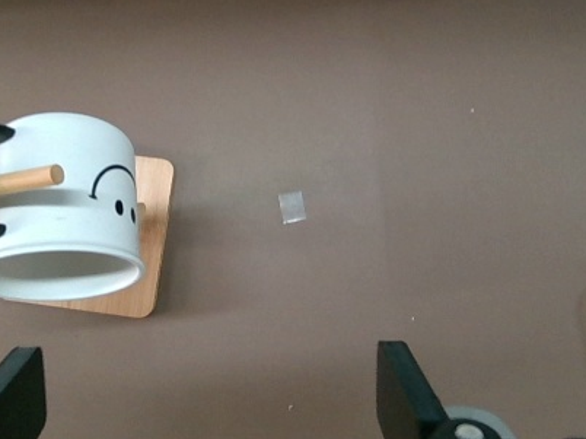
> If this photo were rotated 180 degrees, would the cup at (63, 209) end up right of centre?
yes
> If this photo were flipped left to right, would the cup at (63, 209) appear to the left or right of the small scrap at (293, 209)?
right
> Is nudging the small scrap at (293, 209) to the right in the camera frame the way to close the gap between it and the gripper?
no
